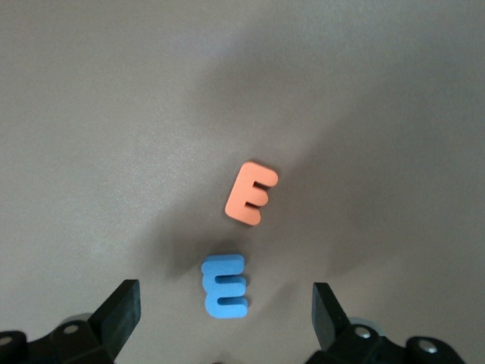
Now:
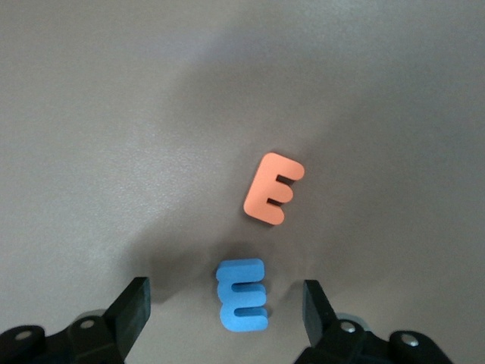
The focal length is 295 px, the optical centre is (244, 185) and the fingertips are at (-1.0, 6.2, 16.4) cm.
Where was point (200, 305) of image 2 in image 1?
[187, 294]
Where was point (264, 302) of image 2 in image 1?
[244, 292]
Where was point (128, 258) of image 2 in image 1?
[125, 252]
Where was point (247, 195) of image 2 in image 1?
[228, 199]
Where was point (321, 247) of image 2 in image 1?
[296, 244]
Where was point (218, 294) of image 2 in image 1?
[203, 284]
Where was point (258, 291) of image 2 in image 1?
[238, 283]
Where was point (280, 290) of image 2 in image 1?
[259, 281]
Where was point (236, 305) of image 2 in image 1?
[219, 295]
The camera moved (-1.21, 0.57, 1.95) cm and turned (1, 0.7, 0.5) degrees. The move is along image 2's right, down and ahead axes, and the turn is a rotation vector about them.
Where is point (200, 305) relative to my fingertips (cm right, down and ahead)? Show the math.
Match in image 1: (187, 294)
Lens distortion: small
With the camera's turn undone = (187, 294) rotated by (-1, -0.7, -0.5) degrees = (184, 301)
Parallax in x = 184 - 200 = -16 px
Pixels from centre = 184 - 244 = -60 px
Depth = (focal length * move right - pixels from centre * move ahead) / parallax = (295 * (-1.21) - (-60) * 1.95) / (-16) = (-356.95 - (-117)) / (-16) = -239.95 / (-16) = 15.0 cm
Right of the camera = (x - centre x) * depth / focal length = (200 - 244) * 15.0 / 295 = -2.2 cm
Down from the camera = (y - centre y) * depth / focal length = (305 - 185) * 15.0 / 295 = 6.1 cm
From the fingertips = (right, down, depth) - fingertips = (-2.2, 6.1, 15.0) - (-1.0, 6.2, 16.4) = (-1.2, -0.1, -1.4) cm
Between the fingers? yes
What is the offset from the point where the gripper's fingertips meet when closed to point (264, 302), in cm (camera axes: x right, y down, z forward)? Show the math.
Match in image 1: (244, 292)
Lens distortion: small
With the camera's turn undone = (244, 292) rotated by (-1, -0.7, -0.5) degrees = (241, 298)
Parallax in x = 241 - 264 = -23 px
Pixels from centre = 241 - 244 = -3 px
Depth = (focal length * move right - pixels from centre * move ahead) / parallax = (295 * (-1.21) - (-3) * 1.95) / (-23) = (-356.95 - (-5.85)) / (-23) = -351.1 / (-23) = 15.3 cm
Right of the camera = (x - centre x) * depth / focal length = (264 - 244) * 15.3 / 295 = 1.0 cm
Down from the camera = (y - centre y) * depth / focal length = (302 - 185) * 15.3 / 295 = 6.1 cm
From the fingertips = (right, down, depth) - fingertips = (1.0, 6.1, 15.3) - (-1.0, 6.2, 16.4) = (2.0, -0.1, -1.1) cm
Between the fingers? maybe
